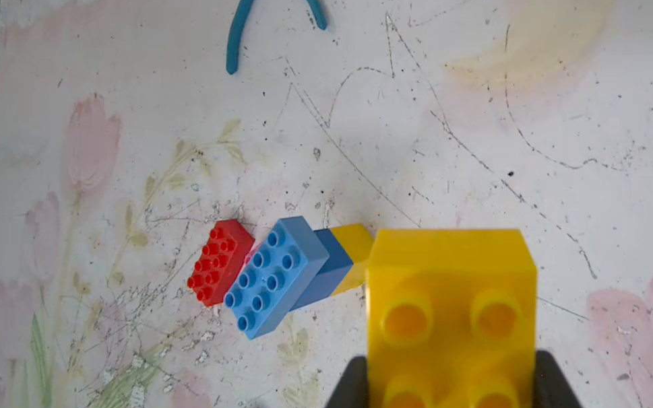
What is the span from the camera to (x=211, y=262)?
449 mm

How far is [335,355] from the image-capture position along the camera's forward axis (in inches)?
15.25

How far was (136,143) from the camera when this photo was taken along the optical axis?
1.812ft

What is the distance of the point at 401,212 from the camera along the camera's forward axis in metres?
0.34

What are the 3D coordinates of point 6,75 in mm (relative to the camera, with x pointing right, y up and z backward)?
(-428, 176, -744)

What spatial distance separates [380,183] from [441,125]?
0.215 feet

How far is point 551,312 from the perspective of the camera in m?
0.27

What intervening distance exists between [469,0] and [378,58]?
0.278ft

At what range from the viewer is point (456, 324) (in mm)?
85

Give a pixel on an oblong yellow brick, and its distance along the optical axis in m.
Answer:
(450, 287), 0.084 m

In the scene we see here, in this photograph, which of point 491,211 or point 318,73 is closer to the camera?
point 491,211

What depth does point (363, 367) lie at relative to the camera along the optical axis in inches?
3.72

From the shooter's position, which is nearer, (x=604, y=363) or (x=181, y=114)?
(x=604, y=363)

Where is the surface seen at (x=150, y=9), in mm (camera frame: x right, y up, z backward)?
(-186, 202, -536)

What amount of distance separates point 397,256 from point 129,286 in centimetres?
51.8

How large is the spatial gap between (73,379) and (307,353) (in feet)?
1.12

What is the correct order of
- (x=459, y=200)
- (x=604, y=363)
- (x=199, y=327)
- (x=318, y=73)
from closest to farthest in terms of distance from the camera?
(x=604, y=363)
(x=459, y=200)
(x=318, y=73)
(x=199, y=327)

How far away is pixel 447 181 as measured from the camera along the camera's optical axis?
0.32 metres
